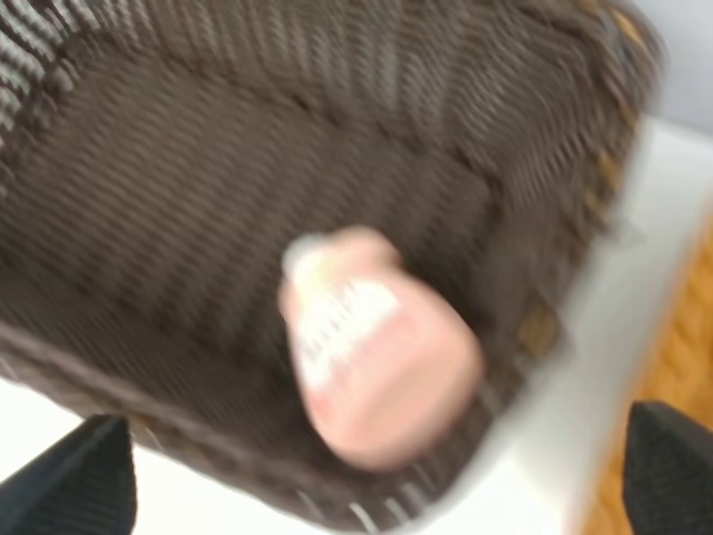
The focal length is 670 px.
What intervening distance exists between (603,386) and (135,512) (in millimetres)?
221

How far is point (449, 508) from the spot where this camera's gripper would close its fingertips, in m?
0.178

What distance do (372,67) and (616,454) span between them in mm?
188

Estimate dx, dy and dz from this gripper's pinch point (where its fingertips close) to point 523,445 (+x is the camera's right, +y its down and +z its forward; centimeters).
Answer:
(6.6, 4.2, 16.5)

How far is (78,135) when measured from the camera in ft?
1.164

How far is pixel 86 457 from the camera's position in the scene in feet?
0.332

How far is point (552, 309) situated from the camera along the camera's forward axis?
0.200 metres

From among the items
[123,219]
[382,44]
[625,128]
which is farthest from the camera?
[123,219]

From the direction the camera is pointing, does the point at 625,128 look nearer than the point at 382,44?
Yes

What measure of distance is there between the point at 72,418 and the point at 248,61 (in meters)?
0.188

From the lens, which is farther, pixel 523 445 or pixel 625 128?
pixel 523 445

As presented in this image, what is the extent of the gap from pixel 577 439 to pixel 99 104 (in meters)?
0.288

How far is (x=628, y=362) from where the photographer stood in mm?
289

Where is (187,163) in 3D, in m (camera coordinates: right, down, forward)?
(-0.085, -0.056, 0.343)

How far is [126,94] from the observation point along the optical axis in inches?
14.08

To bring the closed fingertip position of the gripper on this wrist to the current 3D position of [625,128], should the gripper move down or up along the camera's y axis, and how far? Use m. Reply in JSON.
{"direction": "up", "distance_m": 0.075}

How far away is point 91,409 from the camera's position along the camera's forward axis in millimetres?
223

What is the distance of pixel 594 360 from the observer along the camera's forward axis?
11.46 inches

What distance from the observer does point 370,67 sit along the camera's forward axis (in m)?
0.293

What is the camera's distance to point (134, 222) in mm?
339

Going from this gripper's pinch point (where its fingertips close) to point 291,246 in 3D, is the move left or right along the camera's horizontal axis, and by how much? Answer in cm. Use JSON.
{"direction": "left", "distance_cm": 3.5}

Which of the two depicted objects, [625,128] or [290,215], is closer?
[625,128]

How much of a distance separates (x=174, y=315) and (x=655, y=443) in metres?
0.255

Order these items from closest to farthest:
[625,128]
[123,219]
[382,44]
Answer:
[625,128]
[382,44]
[123,219]

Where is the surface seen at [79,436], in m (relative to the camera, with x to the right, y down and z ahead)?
(-0.043, 0.026, 0.106)

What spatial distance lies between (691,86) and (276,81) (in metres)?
0.189

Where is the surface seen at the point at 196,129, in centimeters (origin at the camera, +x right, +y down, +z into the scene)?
(-8.1, -7.3, 34.7)
